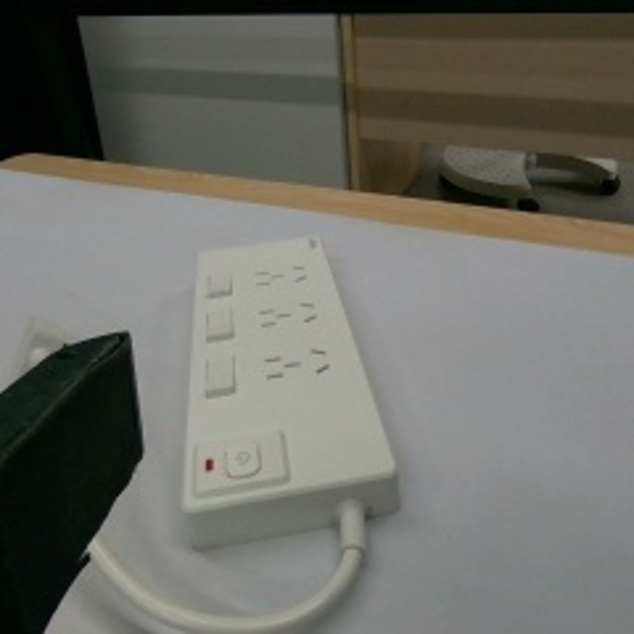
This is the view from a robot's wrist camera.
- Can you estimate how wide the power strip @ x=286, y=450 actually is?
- 83 mm
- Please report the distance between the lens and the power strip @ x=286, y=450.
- 238 mm
